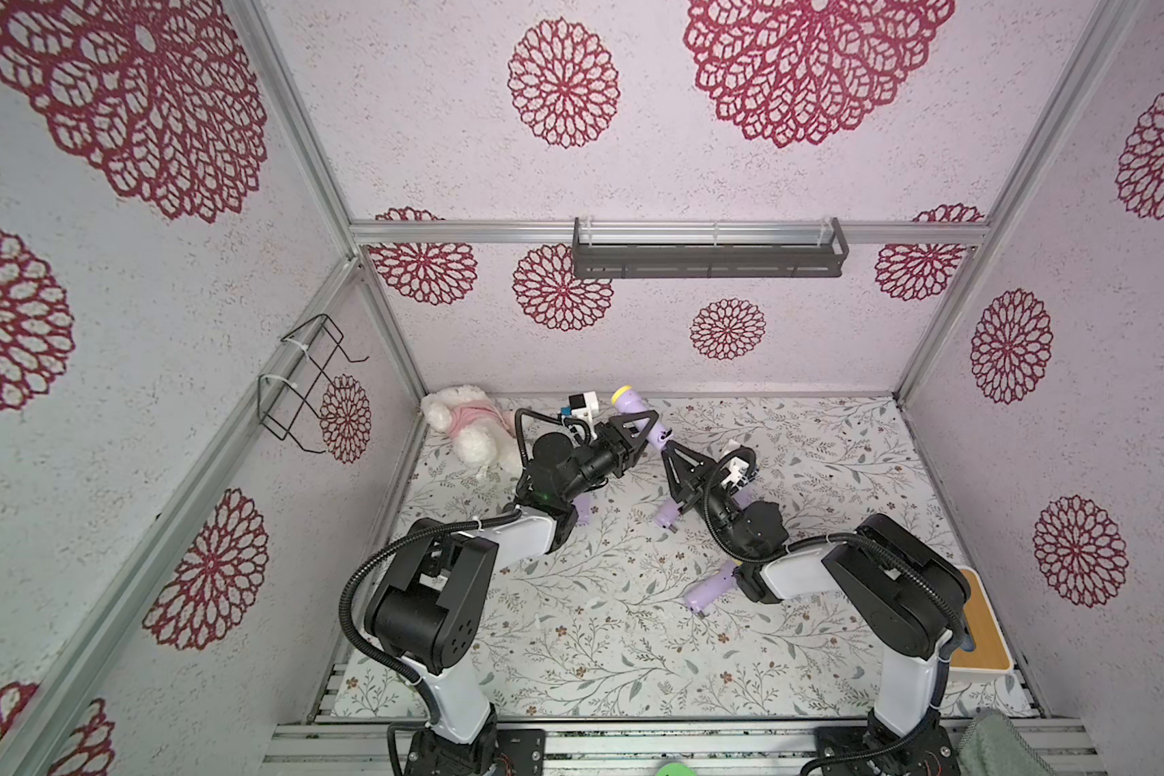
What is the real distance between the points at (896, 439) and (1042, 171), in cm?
54.6
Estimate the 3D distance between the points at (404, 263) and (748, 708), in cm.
101.8
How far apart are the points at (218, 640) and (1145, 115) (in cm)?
142.6
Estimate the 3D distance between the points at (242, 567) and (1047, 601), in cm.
125.7
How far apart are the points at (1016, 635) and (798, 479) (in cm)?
46.7
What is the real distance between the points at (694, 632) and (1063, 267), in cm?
84.9
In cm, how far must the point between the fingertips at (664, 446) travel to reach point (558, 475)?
19.8
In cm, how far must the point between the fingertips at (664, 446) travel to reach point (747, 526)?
19.8
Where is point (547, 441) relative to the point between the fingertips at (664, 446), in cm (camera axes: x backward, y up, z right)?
11.3, 0.7, -16.9
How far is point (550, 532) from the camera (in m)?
0.687
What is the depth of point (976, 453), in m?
1.026
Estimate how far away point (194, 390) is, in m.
0.637
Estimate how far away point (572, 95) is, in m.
0.790
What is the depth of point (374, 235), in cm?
93.3
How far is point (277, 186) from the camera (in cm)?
77.8
